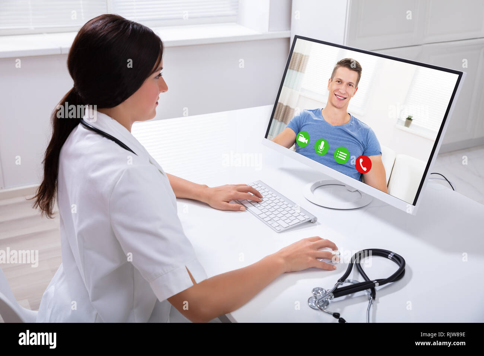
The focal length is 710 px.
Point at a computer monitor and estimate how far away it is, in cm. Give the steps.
Location: (362, 121)
Edges: (278, 93), (439, 147)
Apparent size = sqrt((439 - 278)**2 + (147 - 93)**2) = 170 px
True size ~ 48.4 cm
Depth = focal length * true size / apparent size = 710 * 48.4 / 170 = 202.1 cm
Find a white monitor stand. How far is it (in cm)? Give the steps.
Location: (335, 194)
Edges: (303, 189), (371, 201)
Apparent size = sqrt((371 - 303)**2 + (201 - 189)**2) = 69 px
True size ~ 20.8 cm
Depth = focal length * true size / apparent size = 710 * 20.8 / 69 = 214.0 cm
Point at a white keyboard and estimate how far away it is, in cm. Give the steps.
Location: (276, 209)
Edges: (236, 200), (315, 221)
Apparent size = sqrt((315 - 236)**2 + (221 - 200)**2) = 82 px
True size ~ 23.9 cm
Depth = focal length * true size / apparent size = 710 * 23.9 / 82 = 206.9 cm
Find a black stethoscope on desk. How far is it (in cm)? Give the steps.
Location: (356, 285)
Edges: (312, 307), (402, 257)
Apparent size = sqrt((402 - 312)**2 + (307 - 257)**2) = 103 px
True size ~ 24.8 cm
Depth = focal length * true size / apparent size = 710 * 24.8 / 103 = 171.0 cm
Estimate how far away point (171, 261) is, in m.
1.61
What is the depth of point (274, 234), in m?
1.95
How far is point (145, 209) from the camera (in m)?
1.60
